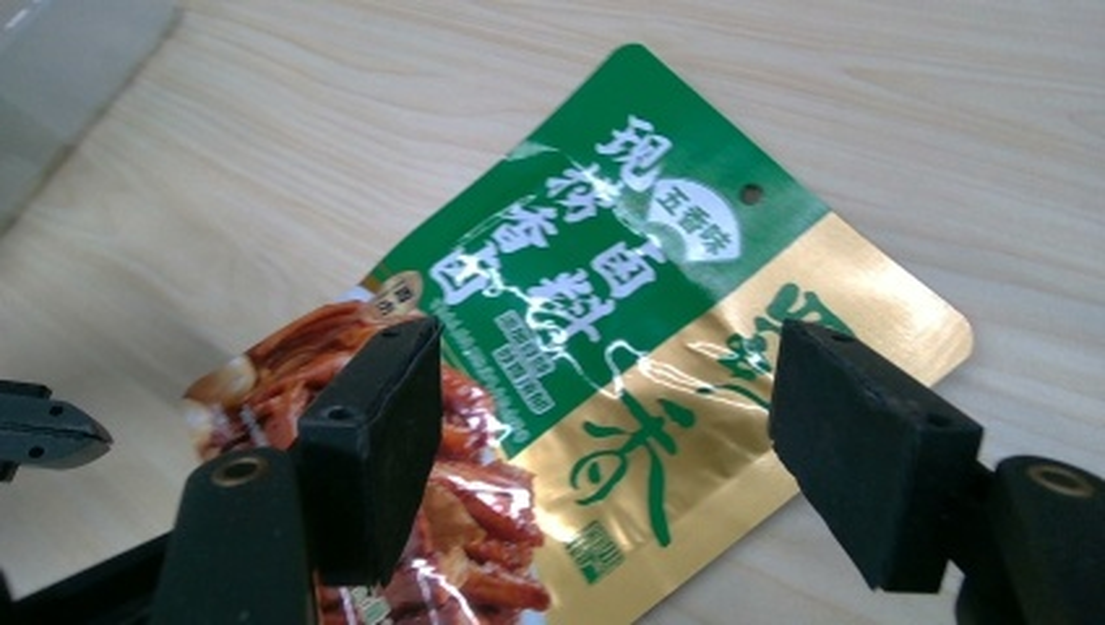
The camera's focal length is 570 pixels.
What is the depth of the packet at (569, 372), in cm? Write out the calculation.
Real size ≈ 15.5 cm
Endpoints: (443, 212), (714, 556)
Size in pixels = √((714 - 443)² + (556 - 212)²) = 438 px
Distance from the camera = focal length · real size / size in pixels = 570 · 15.5 / 438 = 20.2 cm
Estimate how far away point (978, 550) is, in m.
0.065
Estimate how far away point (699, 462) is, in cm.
16.9
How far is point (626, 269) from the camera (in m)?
0.196
